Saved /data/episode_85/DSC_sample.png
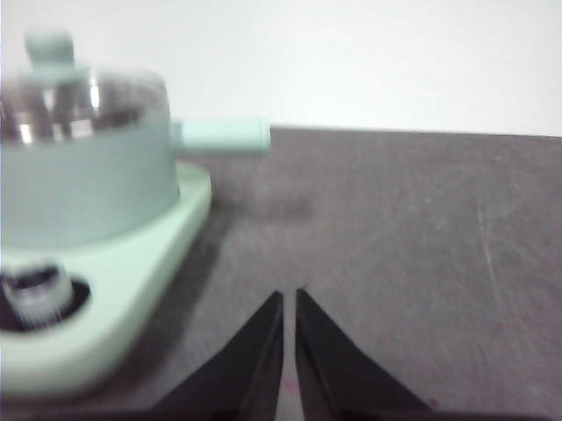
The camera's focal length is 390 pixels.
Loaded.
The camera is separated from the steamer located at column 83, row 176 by 26.5 centimetres.
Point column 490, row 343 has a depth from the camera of 28.6 centimetres.
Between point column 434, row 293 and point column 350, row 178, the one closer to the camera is point column 434, row 293.
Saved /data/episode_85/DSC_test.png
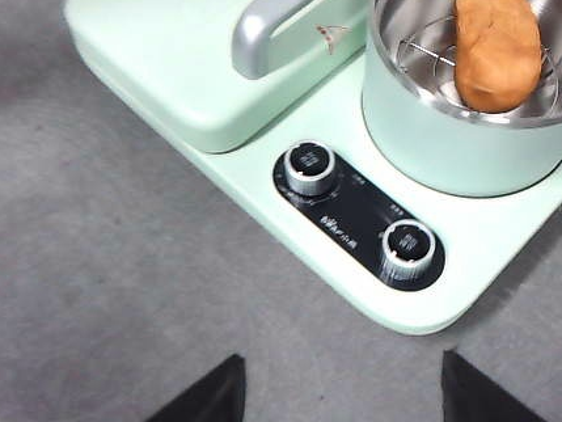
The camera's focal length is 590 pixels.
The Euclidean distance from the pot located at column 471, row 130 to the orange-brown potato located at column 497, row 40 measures 5.8 centimetres.
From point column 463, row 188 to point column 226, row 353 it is 19.4 centimetres.
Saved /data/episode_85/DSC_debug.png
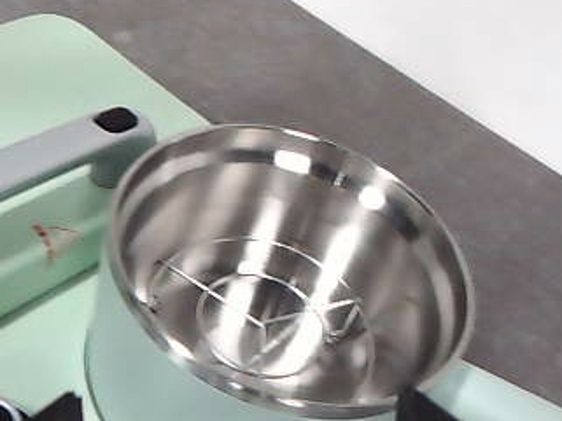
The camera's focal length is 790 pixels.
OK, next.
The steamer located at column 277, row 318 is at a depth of 37.6 centimetres.
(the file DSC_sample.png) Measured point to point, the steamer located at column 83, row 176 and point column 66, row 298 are 8.0 centimetres apart.
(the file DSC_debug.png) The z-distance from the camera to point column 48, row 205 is 36.5 centimetres.
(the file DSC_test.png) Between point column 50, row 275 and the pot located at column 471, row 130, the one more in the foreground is the pot located at column 471, row 130.
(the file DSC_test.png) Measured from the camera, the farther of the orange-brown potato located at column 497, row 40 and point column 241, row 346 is point column 241, row 346.
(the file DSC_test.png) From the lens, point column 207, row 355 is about 40.5 centimetres away.
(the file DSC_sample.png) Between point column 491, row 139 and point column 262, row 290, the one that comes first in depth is point column 262, row 290.
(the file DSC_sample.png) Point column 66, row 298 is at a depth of 23.5 centimetres.
